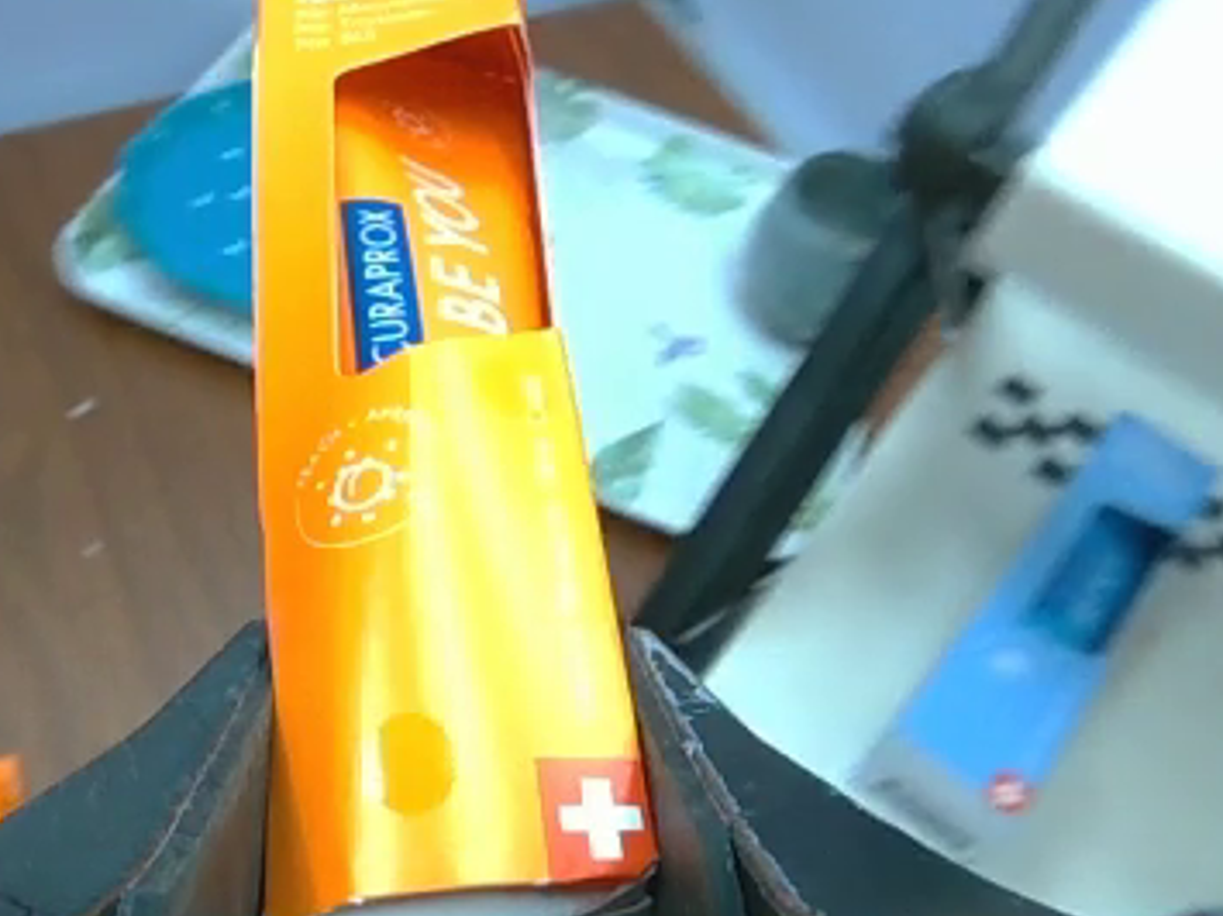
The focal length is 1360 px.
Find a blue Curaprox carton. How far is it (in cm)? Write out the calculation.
Pixel: (962, 766)
Endpoints: (990, 593), (1103, 677)
Size in the image = √((1103 - 990)² + (677 - 593)²) = 141 px
Physical size ≈ 3.7 cm
Distance = focal length · physical size / size in the image = 1360 · 3.7 / 141 = 35.7 cm
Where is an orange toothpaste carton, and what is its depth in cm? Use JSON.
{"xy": [463, 852], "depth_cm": 10.7}
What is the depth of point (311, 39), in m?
0.185
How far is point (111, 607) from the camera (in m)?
0.640
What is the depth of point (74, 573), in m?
0.648
